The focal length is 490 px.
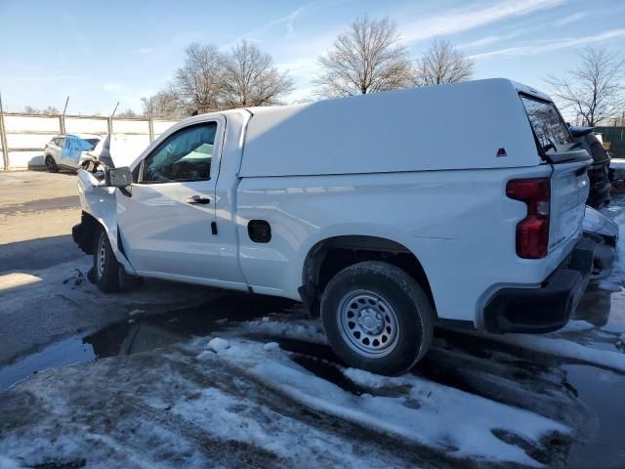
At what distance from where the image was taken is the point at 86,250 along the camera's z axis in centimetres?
614

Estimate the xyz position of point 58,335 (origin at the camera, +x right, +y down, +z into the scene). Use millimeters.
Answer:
(-2378, 945, 4613)

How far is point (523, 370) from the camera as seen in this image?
3.72m

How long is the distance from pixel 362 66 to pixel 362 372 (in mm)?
40707

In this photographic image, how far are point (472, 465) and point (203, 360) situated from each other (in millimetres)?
2143

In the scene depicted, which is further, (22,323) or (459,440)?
(22,323)

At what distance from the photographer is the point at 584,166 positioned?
371 centimetres

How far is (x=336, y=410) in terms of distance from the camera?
3137 mm

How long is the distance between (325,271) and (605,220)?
4133 millimetres

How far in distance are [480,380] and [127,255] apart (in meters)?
3.72

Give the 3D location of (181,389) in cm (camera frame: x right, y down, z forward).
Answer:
(-91, 107, 341)

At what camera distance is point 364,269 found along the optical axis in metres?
3.54

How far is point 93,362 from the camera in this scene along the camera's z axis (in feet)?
13.0

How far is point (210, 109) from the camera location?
145 feet

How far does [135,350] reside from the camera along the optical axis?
4.28 metres

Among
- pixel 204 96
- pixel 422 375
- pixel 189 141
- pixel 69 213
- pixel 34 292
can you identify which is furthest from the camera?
pixel 204 96

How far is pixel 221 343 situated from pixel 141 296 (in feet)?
6.77

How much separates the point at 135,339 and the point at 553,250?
3559 mm

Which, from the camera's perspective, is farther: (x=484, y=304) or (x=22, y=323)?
(x=22, y=323)

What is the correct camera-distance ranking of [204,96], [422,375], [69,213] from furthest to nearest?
[204,96]
[69,213]
[422,375]

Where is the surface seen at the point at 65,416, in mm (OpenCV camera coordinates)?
(-1539, 1137, 3080)

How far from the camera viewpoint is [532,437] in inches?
112

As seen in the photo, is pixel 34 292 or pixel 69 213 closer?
pixel 34 292
